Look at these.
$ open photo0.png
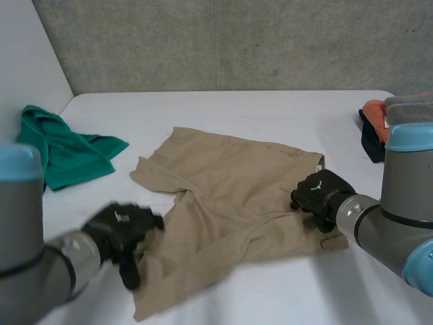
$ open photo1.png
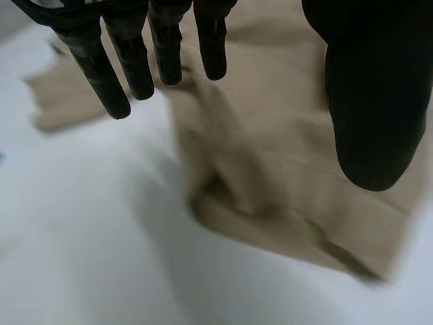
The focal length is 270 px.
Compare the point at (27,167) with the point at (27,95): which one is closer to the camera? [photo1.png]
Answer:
the point at (27,167)
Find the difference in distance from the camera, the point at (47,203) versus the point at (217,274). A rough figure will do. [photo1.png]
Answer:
about 59 mm
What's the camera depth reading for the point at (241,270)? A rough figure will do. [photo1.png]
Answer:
about 191 mm
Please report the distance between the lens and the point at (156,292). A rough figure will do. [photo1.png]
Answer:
about 191 mm
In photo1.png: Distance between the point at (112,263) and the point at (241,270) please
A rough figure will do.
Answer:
about 102 mm
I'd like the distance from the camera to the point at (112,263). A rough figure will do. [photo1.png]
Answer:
about 209 mm
